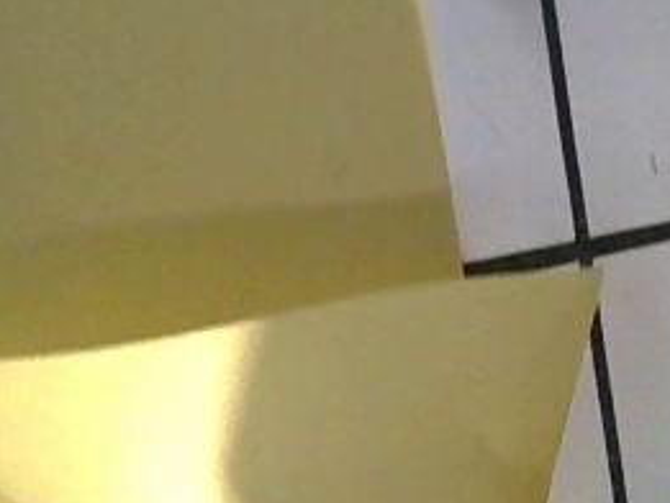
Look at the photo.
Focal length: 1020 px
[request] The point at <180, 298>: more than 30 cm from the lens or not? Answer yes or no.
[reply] No.
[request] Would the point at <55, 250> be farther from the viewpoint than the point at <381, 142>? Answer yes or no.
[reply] No.
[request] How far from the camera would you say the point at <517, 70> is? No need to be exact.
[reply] Around 17 cm.
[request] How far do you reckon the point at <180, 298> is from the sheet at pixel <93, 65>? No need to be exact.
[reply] Around 3 cm.
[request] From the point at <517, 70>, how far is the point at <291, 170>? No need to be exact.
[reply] Around 5 cm.
